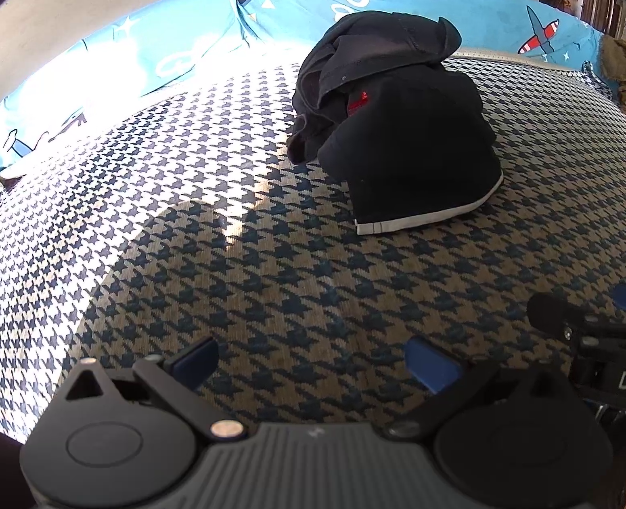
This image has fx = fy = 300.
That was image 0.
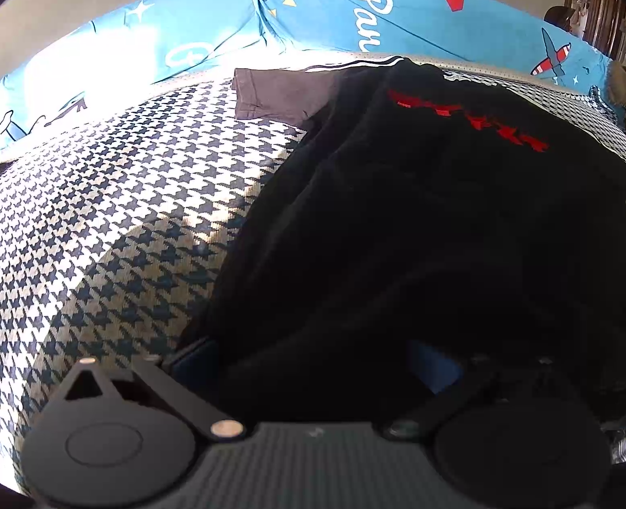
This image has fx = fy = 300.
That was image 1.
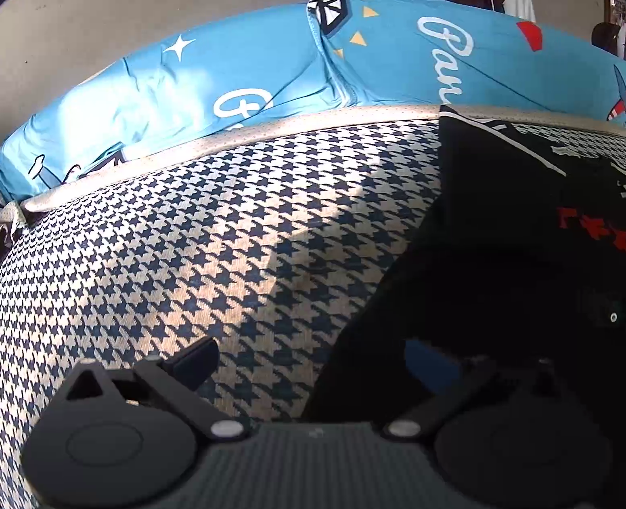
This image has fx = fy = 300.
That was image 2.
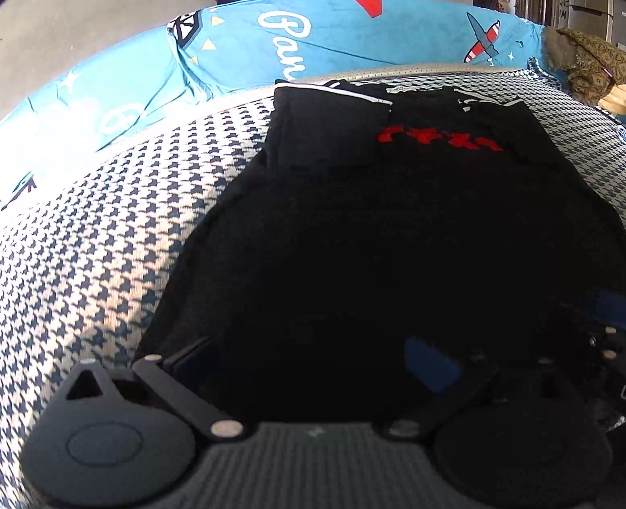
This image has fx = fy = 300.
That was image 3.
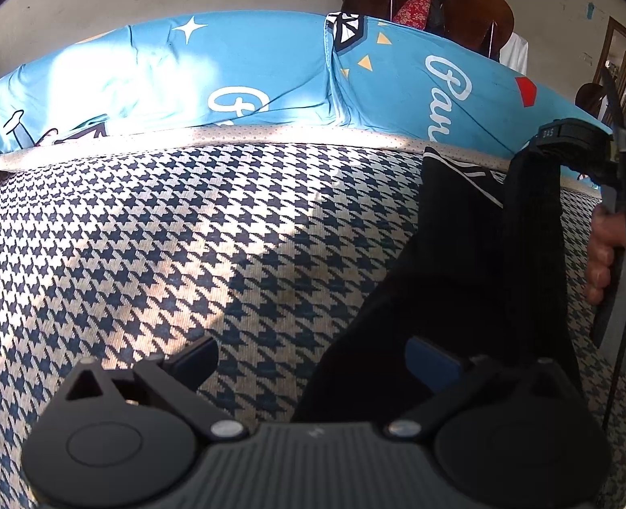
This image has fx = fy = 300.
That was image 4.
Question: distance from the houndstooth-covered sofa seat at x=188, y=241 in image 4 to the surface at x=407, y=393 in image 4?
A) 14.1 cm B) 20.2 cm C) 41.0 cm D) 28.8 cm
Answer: B

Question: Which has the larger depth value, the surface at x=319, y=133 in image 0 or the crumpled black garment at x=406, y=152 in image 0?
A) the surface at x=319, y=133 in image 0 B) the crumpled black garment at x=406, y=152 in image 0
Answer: A

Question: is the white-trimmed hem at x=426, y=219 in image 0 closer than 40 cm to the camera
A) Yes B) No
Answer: A

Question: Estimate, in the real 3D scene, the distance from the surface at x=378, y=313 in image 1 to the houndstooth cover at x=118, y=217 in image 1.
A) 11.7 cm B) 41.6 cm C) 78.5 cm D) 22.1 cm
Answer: D

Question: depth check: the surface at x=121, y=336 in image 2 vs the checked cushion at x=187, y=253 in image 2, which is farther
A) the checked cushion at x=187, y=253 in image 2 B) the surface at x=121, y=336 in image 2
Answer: A

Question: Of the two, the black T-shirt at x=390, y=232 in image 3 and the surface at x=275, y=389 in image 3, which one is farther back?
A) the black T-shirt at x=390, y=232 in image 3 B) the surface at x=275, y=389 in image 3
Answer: A

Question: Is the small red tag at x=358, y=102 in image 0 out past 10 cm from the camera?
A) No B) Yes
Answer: B

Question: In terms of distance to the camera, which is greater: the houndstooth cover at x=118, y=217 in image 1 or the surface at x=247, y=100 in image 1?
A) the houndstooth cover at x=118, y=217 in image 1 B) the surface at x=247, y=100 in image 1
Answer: B

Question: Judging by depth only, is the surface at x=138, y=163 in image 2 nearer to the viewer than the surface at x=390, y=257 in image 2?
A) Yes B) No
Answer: B

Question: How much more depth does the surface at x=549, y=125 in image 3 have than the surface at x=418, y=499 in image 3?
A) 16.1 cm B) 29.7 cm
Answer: B

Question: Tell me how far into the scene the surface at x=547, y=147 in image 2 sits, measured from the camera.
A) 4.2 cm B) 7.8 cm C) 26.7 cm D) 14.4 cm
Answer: C

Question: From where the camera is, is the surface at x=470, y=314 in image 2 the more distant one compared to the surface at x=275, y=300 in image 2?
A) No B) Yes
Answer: A

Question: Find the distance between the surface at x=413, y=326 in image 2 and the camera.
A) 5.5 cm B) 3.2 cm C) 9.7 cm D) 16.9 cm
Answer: D

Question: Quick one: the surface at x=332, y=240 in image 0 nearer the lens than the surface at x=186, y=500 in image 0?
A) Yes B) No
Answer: B

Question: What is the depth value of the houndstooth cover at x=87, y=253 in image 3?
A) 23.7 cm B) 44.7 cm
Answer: A

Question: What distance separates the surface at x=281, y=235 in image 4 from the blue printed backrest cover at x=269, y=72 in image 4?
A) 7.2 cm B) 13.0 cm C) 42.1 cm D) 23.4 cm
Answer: D

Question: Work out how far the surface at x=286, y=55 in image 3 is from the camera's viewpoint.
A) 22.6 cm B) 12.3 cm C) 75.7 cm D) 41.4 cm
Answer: D

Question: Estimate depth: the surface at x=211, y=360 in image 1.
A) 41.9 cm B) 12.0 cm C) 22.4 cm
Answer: B

